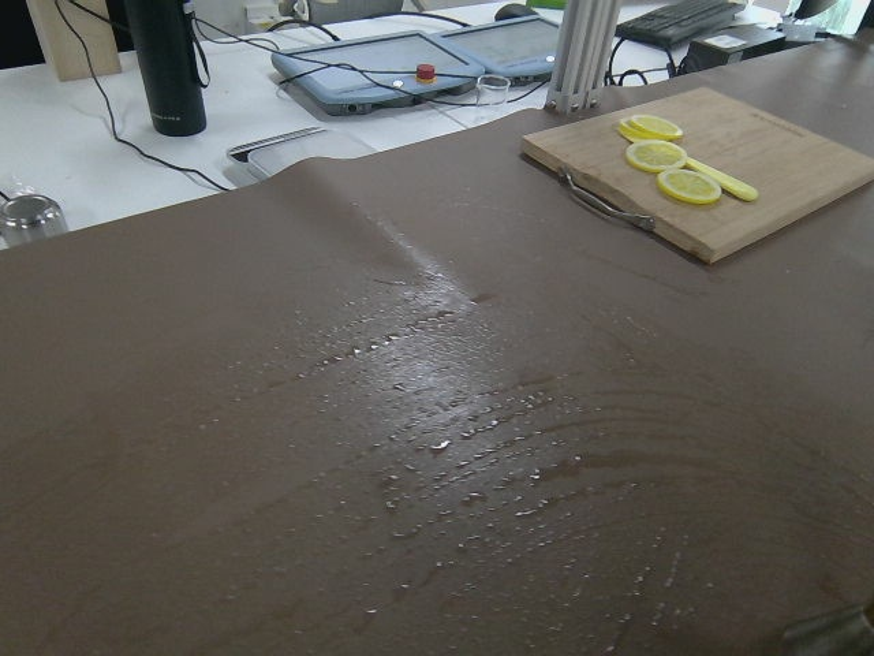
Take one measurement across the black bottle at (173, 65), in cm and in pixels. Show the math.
True size ≈ 6.9 cm
Edge pixels: (141, 69), (196, 63)
Size in pixels = √((196 − 141)² + (69 − 63)²) = 55 px
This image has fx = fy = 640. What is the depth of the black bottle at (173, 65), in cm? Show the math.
Depth = focal length × true size ÷ size in pixels = 640 × 6.9 ÷ 55 = 80.3 cm
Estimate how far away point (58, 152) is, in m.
0.804
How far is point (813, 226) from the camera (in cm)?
60.6
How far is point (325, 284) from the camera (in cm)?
48.1
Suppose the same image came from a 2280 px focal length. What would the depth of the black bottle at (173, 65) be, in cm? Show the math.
Depth = focal length × true size ÷ size in pixels = 2280 × 6.9 ÷ 55 = 286.0 cm
